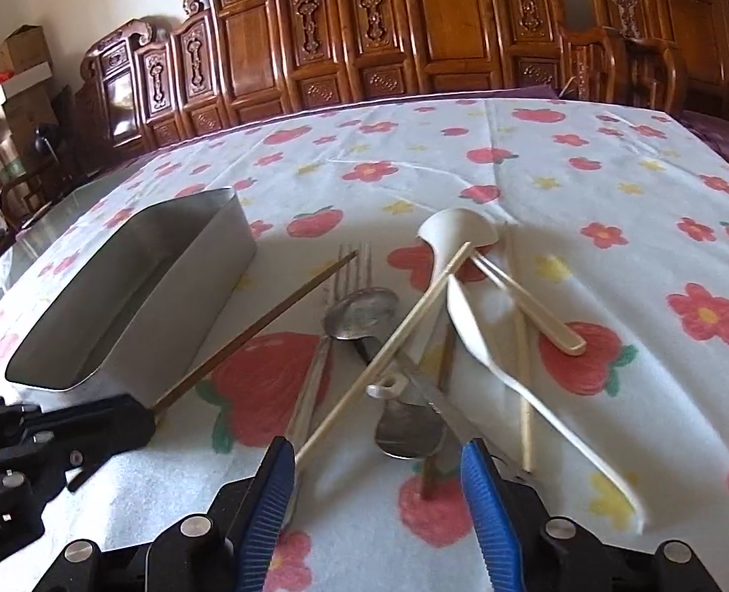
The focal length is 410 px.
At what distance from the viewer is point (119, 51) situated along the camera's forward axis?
4.431 feet

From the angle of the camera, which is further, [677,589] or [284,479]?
[284,479]

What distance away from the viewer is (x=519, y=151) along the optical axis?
40.0cm

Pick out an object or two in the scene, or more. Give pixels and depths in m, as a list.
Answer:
- fork [355,281]: 0.268 m

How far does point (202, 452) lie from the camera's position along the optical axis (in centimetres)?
18.4

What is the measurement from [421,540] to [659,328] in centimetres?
17.1

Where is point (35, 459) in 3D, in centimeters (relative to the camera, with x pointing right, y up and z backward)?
(-10.3, -4.6, -8.9)

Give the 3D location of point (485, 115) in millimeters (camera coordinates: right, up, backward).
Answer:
(168, 263, -530)

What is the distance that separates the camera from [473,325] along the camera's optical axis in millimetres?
182

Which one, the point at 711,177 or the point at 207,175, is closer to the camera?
the point at 711,177

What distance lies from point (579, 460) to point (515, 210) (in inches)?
8.37

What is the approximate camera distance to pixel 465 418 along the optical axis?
0.553 ft

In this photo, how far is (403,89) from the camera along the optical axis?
1201mm

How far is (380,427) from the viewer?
6.91 inches

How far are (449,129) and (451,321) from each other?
36.2 centimetres

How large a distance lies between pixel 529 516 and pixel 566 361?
12.6 cm

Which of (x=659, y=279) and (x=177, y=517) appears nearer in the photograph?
(x=177, y=517)

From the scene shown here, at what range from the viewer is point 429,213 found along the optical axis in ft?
1.057
